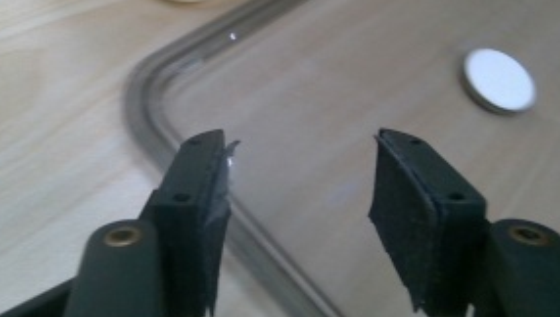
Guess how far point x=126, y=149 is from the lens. It's about 15.4 centimeters away.
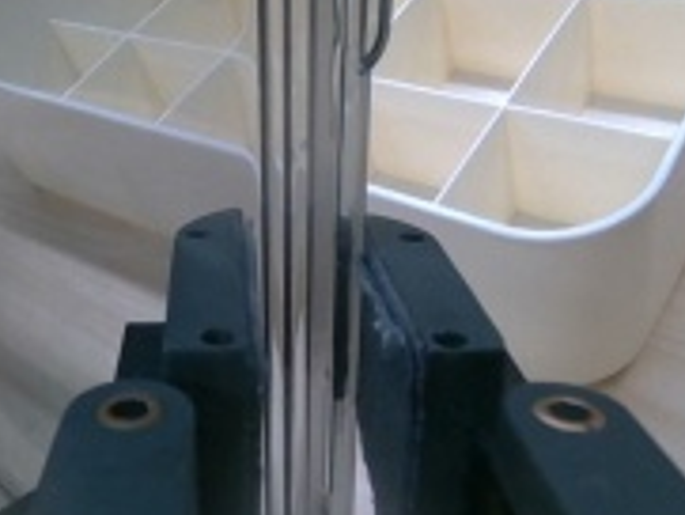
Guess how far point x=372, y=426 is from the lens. It's about 9.0 centimeters away.
